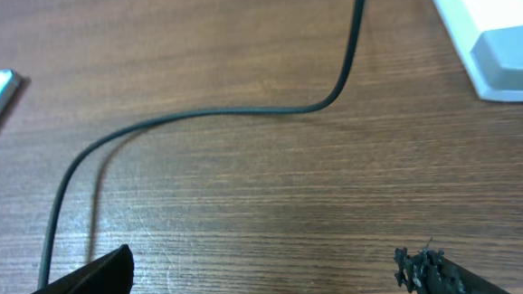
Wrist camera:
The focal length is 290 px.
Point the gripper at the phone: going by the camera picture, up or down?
up
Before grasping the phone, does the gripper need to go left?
Yep
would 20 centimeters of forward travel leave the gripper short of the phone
Nope
